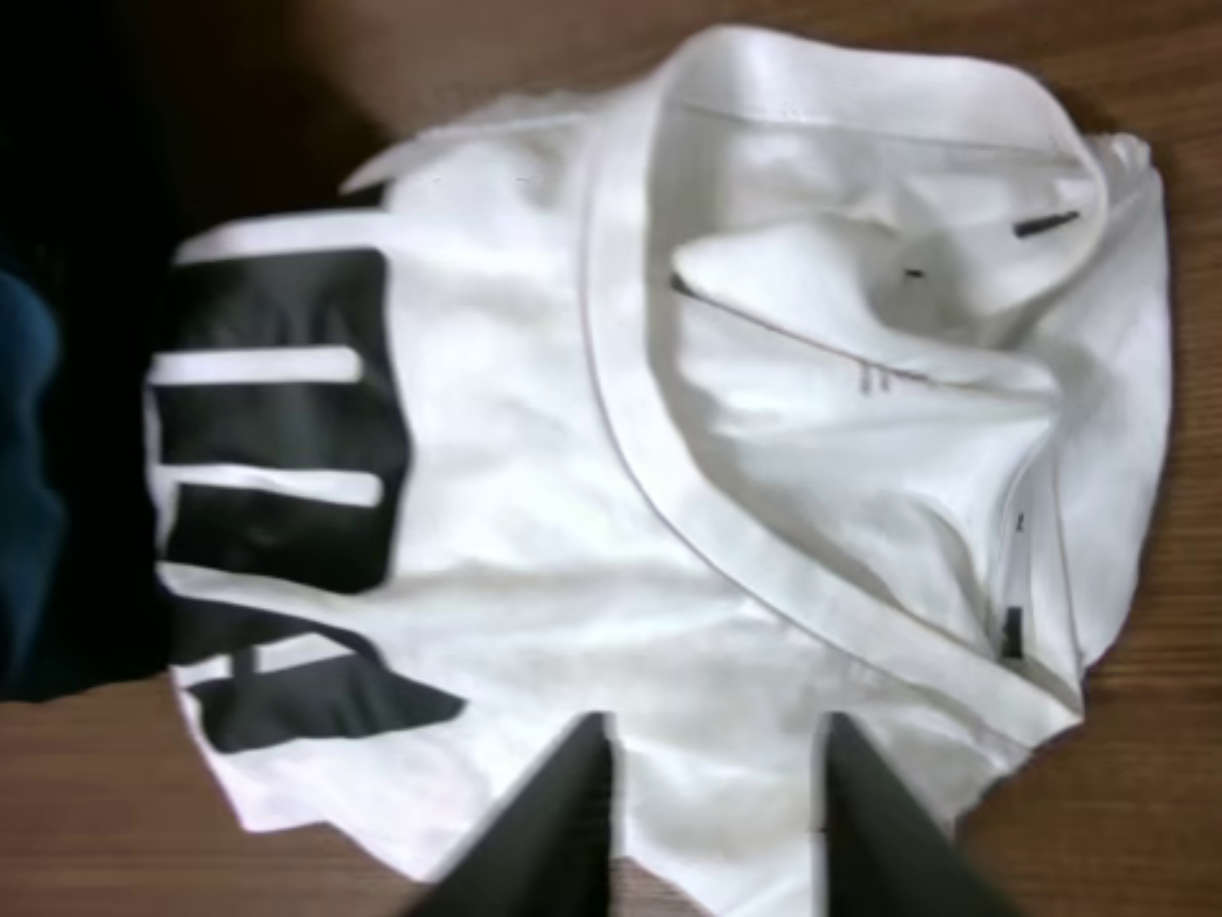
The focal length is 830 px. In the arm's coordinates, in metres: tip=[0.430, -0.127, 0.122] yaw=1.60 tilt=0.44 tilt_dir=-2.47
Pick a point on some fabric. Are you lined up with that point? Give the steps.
Fabric: pixel (663, 421)
Where the gripper would land: (816, 597)
Offset right in the picture ≈ -0.030 m
Offset up in the picture ≈ 0.034 m
Picture right, in the arm's axes = (cos(yaw), sin(yaw)) = (cos(1.60), sin(1.60)) = (-0.029, 1.000)
Picture up, in the arm's axes = (-sin(yaw), cos(yaw)) = (-1.000, -0.029)
Move = offset right * picture right + offset up * picture up = -0.030 * (-0.029, 1.000) + 0.034 * (-1.000, -0.029) = (-0.033, -0.031) m
Goal = tip + move = (0.430, -0.127) + (-0.033, -0.031) = (0.397, -0.158) m
Length of the move = sqrt((-0.033)^2 + (-0.031)^2) = 0.045 m
Lined up (within 0.02 m)? 0.045 >= 0.02, so no
